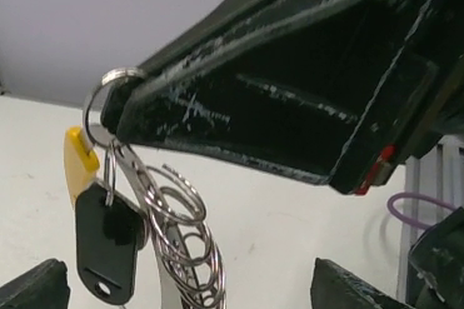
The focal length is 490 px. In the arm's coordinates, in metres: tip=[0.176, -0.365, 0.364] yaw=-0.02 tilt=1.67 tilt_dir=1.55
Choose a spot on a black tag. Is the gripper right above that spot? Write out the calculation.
Black tag: pixel (104, 245)
Spot straight below the gripper: below the image
Offset right in the image ≈ -0.024 m
Offset up in the image ≈ -0.001 m
Image right, in the arm's axes = (cos(yaw), sin(yaw)) = (cos(-0.02), sin(-0.02)) = (1.000, -0.020)
Image up, in the arm's axes = (-sin(yaw), cos(yaw)) = (0.020, 1.000)
Move = offset right × image right + offset up × image up = -0.024 × (1.000, -0.020) + (-0.001) × (0.020, 1.000) = (-0.024, -0.001) m
Goal = tip + move = (0.176, -0.365) + (-0.024, -0.001) = (0.152, -0.366) m
Distance to move = √((-0.024)² + (-0.001)²) = 0.024 m
Lined up (within 0.02 m)? 0.024 ≥ 0.02, so no
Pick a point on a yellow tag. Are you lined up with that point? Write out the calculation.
Yellow tag: pixel (79, 154)
Spot straight below the gripper: below the image
Offset right in the image ≈ -0.030 m
Offset up in the image ≈ 0.014 m
Image right, in the arm's axes = (cos(yaw), sin(yaw)) = (cos(-0.02), sin(-0.02)) = (1.000, -0.020)
Image up, in the arm's axes = (-sin(yaw), cos(yaw)) = (0.020, 1.000)
Move = offset right × image right + offset up × image up = -0.030 × (1.000, -0.020) + 0.014 × (0.020, 1.000) = (-0.030, 0.015) m
Goal = tip + move = (0.176, -0.365) + (-0.030, 0.015) = (0.146, -0.350) m
Distance to move = √((-0.030)² + 0.015²) = 0.034 m
Lined up (within 0.02 m)? 0.034 ≥ 0.02, so no
